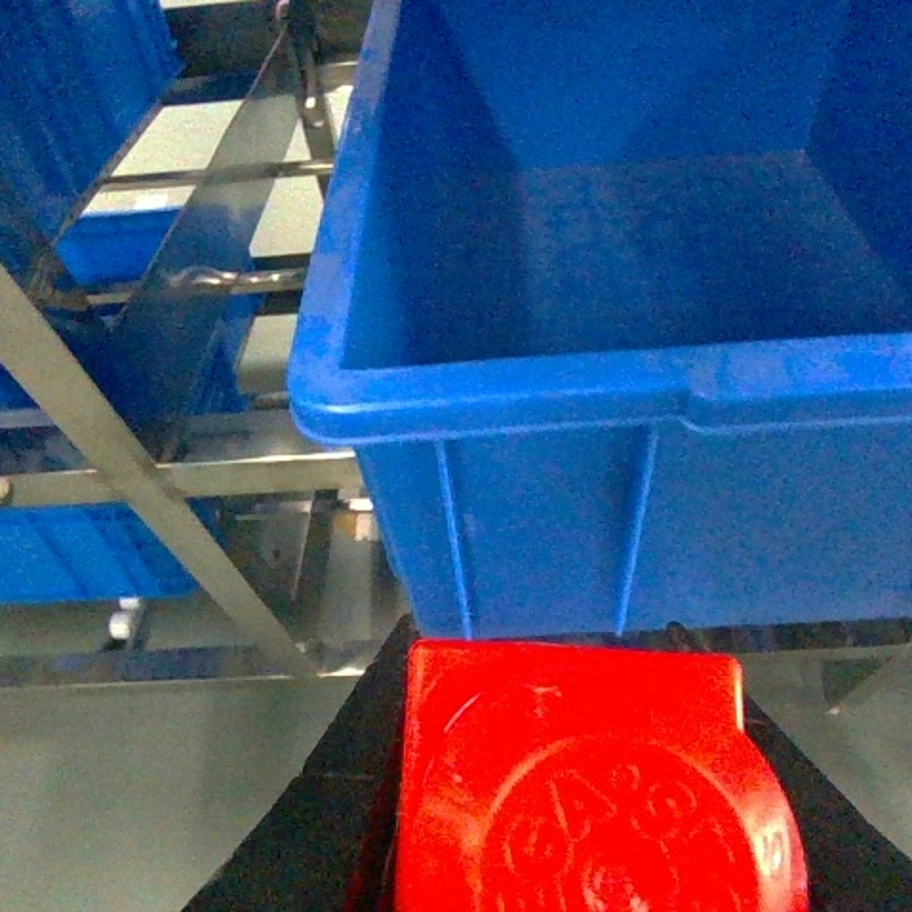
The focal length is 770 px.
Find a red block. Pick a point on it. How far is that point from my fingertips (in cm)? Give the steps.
Where the fingertips would meet: pixel (538, 644), depth: about 10.1 cm
Red block: pixel (596, 779), depth: about 6.5 cm
Ahead = object depth - fingertip depth = 6.5 - 10.1 = -3.6 cm
Right of the fingertips: about 0.2 cm
Down from the fingertips: about 0.4 cm
Straight-line distance = sqrt(ahead^2 + right^2 + down^2) = sqrt((-3.6)^2 + 0.2^2 + 0.4^2) = 3.6 cm
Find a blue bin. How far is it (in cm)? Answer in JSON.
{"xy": [690, 416], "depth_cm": 22.2}
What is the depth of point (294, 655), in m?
0.77
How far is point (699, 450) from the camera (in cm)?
24.4
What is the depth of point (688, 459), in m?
0.25
